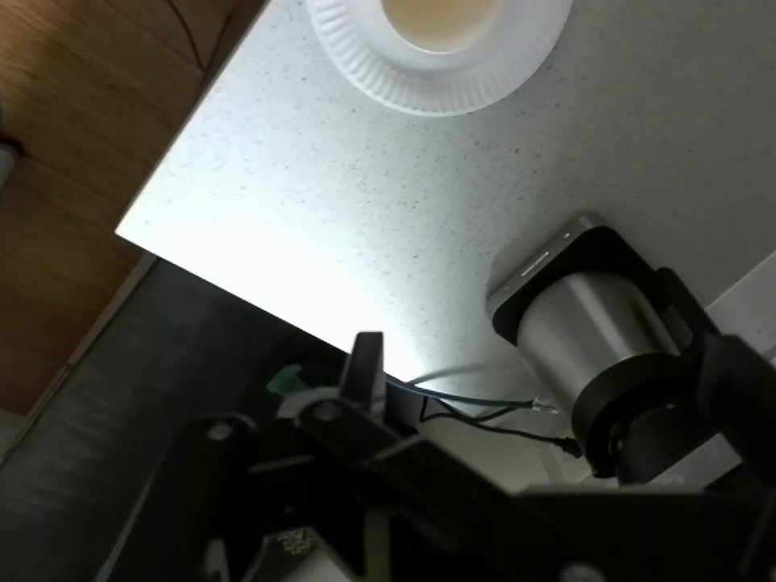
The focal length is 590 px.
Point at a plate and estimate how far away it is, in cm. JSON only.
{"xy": [428, 83], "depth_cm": 53.2}
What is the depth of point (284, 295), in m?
0.638
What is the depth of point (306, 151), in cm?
55.1
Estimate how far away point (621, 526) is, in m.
0.089
